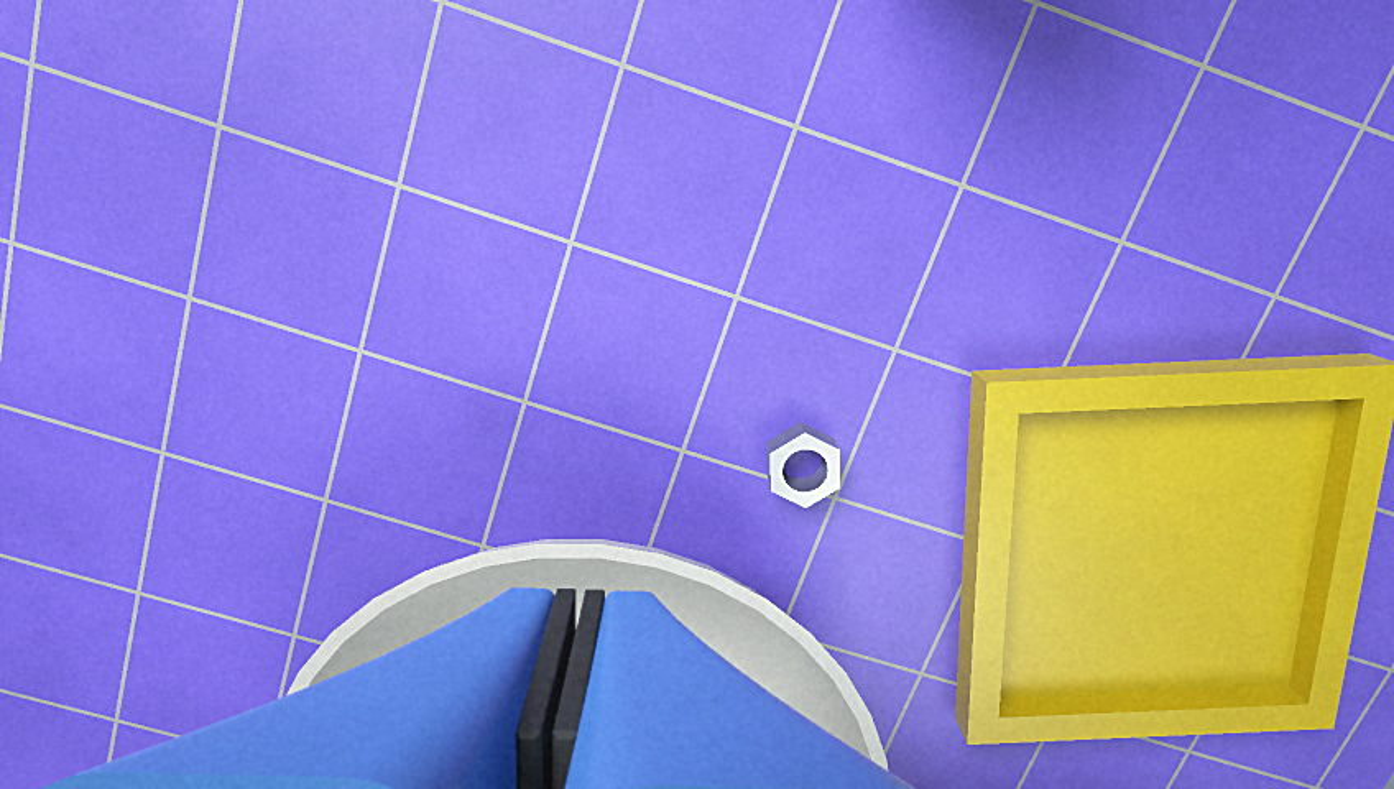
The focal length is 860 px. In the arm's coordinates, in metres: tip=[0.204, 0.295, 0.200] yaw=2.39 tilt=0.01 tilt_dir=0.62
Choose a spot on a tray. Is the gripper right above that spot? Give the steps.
Tray: at (1166, 544)
Spot straight below the gripper: (633, 394)
Gap right in the image ≈ 0.131 m
Gap up in the image ≈ -0.033 m
Image right, in the arm's axes = (cos(yaw), sin(yaw)) = (cos(2.39), sin(2.39)) = (-0.731, 0.683)
Image up, in the arm's axes = (-sin(yaw), cos(yaw)) = (-0.683, -0.731)
Move = gap right × image right + gap up × image up = 0.131 × (-0.731, 0.683) + (-0.033) × (-0.683, -0.731) = (-0.073, 0.114) m
Goal = tip + move = (0.204, 0.295) + (-0.073, 0.114) = (0.131, 0.409) m
Distance to move = √((-0.073)² + 0.114²) = 0.135 m
Lined up (within 0.02 m)? 0.135 ≥ 0.02, so no
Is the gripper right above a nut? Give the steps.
Nut: at (811, 484)
Spot straight below the gripper: (633, 394)
Gap right in the image ≈ 0.042 m
Gap up in the image ≈ -0.020 m
Image right, in the arm's axes = (cos(yaw), sin(yaw)) = (cos(2.39), sin(2.39)) = (-0.731, 0.683)
Image up, in the arm's axes = (-sin(yaw), cos(yaw)) = (-0.683, -0.731)
Move = gap right × image right + gap up × image up = 0.042 × (-0.731, 0.683) + (-0.020) × (-0.683, -0.731) = (-0.017, 0.043) m
Goal = tip + move = (0.204, 0.295) + (-0.017, 0.043) = (0.187, 0.338) m
Distance to move = √((-0.017)² + 0.043²) = 0.046 m
Lined up (within 0.02 m)? 0.046 ≥ 0.02, so no
